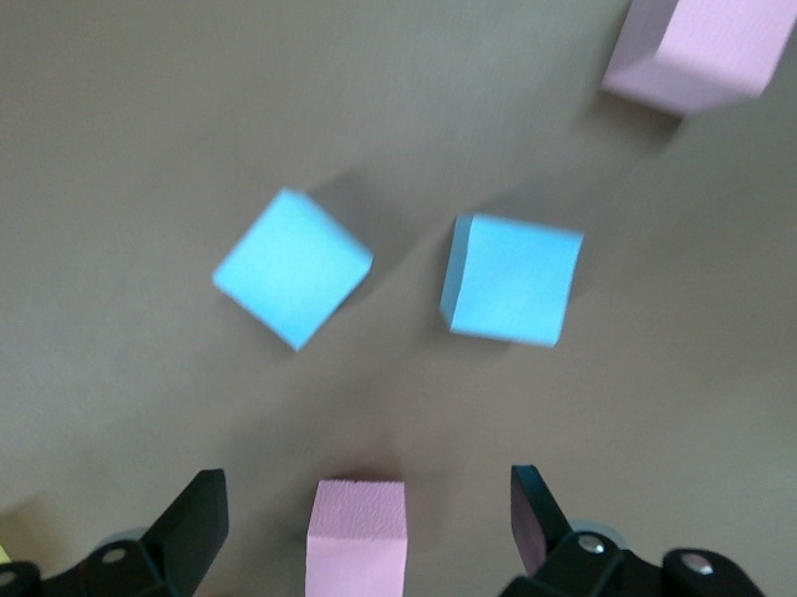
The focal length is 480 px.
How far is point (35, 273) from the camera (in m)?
0.30
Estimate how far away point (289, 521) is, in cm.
34.5
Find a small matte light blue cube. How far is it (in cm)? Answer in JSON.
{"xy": [292, 270], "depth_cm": 25.2}
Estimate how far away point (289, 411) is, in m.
0.33
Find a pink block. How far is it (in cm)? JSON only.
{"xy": [358, 521], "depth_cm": 30.4}
